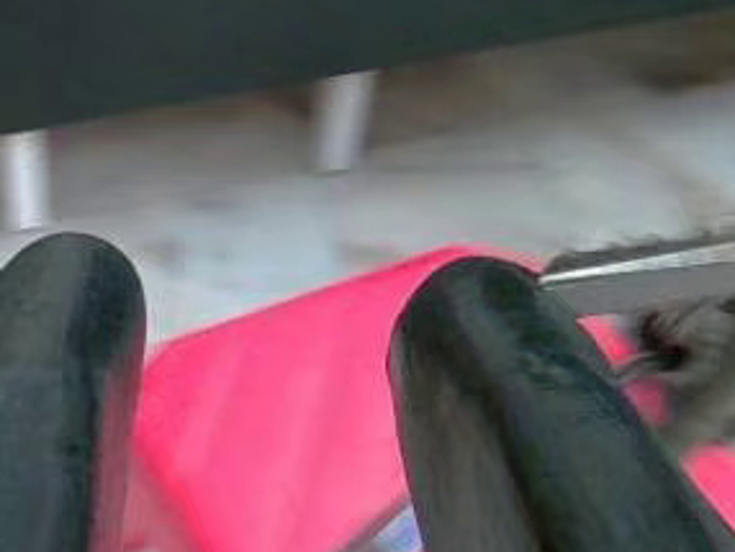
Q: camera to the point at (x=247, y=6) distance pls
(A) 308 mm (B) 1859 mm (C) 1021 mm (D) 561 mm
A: C
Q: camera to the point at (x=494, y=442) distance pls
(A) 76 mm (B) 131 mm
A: A
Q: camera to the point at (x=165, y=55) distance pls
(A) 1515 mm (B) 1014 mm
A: B
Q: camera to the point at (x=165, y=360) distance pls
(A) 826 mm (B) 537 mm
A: B
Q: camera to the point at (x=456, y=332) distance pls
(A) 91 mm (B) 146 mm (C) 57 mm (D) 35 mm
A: A
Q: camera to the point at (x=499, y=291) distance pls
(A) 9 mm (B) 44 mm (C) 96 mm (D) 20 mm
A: C
